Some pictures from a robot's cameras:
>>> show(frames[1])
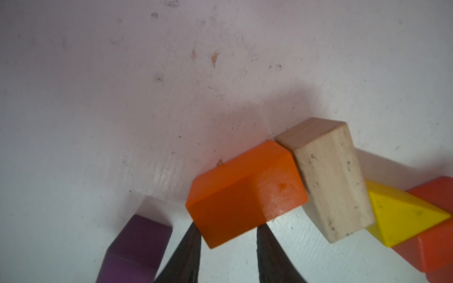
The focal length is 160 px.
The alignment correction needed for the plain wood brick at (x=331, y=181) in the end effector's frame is 5 centimeters to the right and 3 centimeters up.
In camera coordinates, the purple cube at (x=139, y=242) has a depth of 9 centimeters.
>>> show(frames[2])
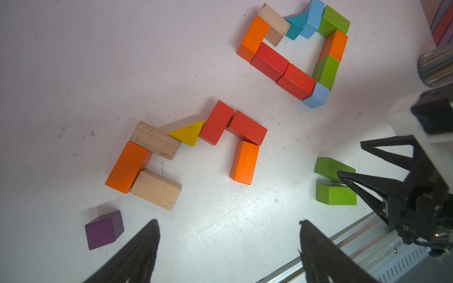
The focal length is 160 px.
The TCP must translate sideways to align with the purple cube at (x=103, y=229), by 15 centimeters to the left.
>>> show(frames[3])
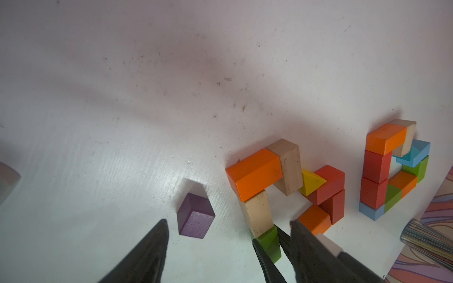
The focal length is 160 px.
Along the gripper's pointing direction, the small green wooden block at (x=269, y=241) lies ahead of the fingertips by 7 centimeters.
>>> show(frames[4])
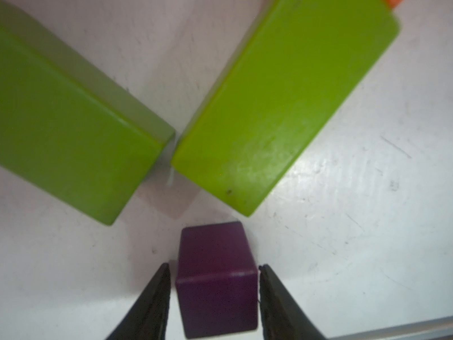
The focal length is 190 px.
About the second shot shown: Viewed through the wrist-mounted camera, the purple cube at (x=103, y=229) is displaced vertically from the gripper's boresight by 9 centimeters down.
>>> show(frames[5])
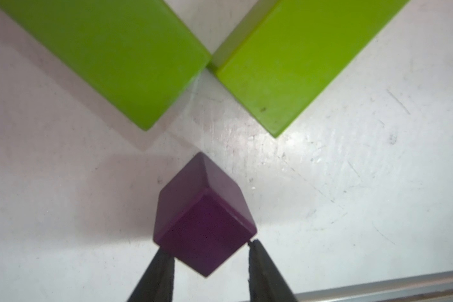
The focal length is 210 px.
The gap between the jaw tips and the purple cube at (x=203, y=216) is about 3 centimeters.
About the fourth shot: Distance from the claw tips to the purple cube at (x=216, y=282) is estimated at 3 centimeters.
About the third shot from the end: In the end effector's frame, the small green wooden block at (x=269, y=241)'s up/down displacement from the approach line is 12 centimeters down.
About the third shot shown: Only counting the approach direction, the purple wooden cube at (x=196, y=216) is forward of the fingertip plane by 5 centimeters.
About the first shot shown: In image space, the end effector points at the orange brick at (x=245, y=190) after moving up.
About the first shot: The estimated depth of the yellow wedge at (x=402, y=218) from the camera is 9 centimeters.
